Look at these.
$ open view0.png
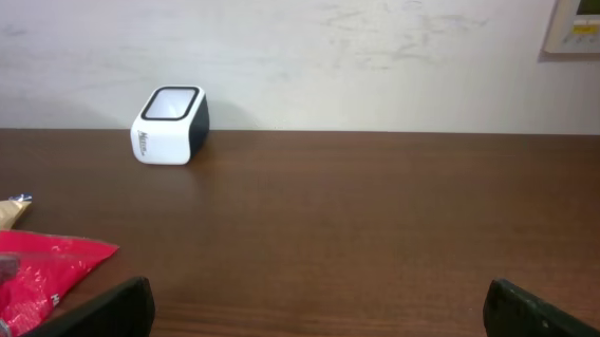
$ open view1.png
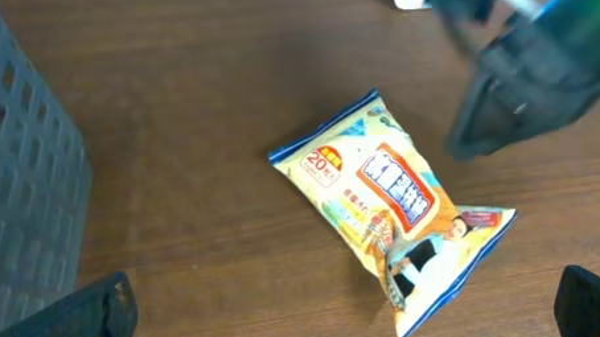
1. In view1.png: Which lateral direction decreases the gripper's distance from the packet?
Right
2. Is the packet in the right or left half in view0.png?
Left
